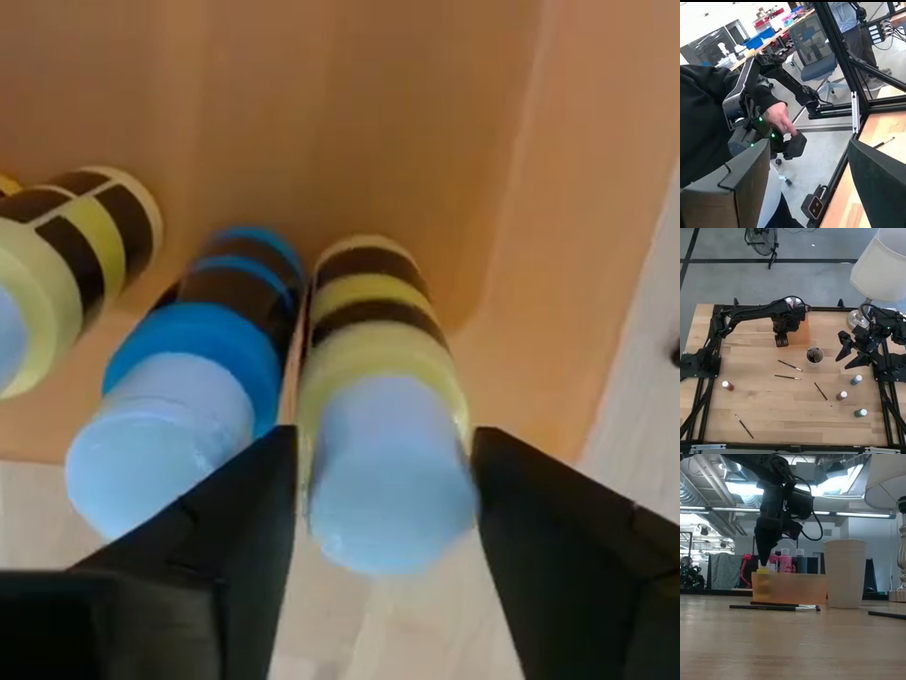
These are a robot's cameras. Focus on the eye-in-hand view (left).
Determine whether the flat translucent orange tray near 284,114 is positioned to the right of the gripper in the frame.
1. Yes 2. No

2. No

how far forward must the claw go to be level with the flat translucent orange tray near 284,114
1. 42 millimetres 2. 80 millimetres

2. 80 millimetres

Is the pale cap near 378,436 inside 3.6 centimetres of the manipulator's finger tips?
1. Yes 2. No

1. Yes

